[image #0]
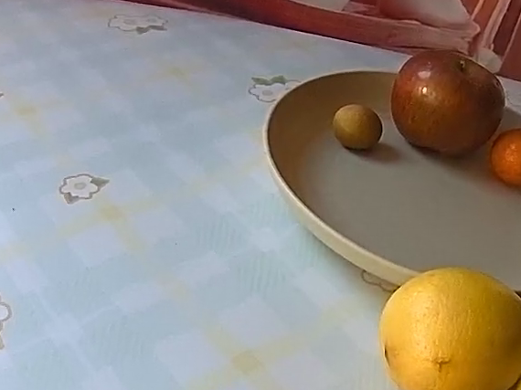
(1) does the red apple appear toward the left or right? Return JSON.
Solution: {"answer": "right"}
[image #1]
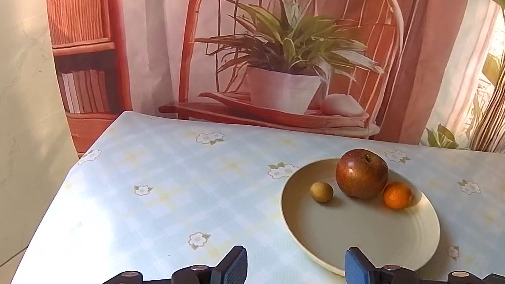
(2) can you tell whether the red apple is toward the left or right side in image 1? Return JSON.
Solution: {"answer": "right"}
